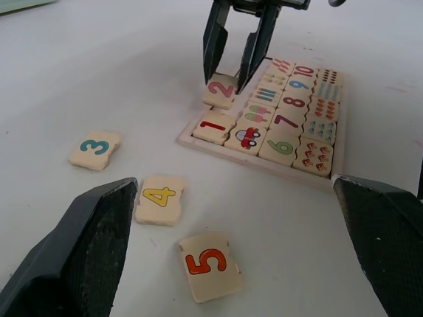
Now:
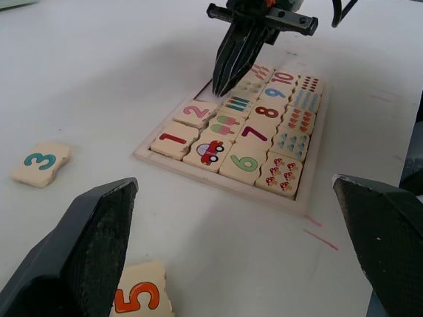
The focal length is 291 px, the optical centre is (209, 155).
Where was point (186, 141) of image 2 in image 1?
[225, 128]
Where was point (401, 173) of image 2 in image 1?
[422, 159]
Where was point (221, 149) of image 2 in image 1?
[258, 135]
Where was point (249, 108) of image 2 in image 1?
[277, 98]
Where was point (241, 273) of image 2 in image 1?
[292, 241]
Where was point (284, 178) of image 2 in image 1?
[318, 160]
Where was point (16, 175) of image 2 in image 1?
[74, 159]
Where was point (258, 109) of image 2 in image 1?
[285, 99]
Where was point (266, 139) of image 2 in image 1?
[297, 126]
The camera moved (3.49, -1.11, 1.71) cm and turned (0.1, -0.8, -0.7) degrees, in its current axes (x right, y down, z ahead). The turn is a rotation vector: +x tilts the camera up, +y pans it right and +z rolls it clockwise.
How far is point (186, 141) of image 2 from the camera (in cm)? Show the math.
Match in image 1: (225, 128)
Lens distortion: small
Corrected for the turn = (225, 128) rotated by (-0.1, 0.8, 0.7) degrees = (229, 129)
Disparity in x = 229 − 186 = 43 px
Pixels from centre = 229 − 209 = 20 px
Depth = (focal length × move right − pixels from centre × move ahead) / disparity = (291 × 3.49 − 20 × 1.71) / 43 = (1015.59 − 34.2) / 43 = 981.39 / 43 = 22.8 cm
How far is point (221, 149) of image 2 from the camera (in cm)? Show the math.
Match in image 1: (258, 135)
Lens distortion: small
Corrected for the turn = (258, 135) rotated by (-0.1, 0.8, 0.7) degrees = (262, 136)
Disparity in x = 262 − 221 = 41 px
Pixels from centre = 262 − 209 = 53 px
Depth = (focal length × move right − pixels from centre × move ahead) / disparity = (291 × 3.49 − 53 × 1.71) / 41 = (1015.59 − 90.63) / 41 = 924.96 / 41 = 22.6 cm
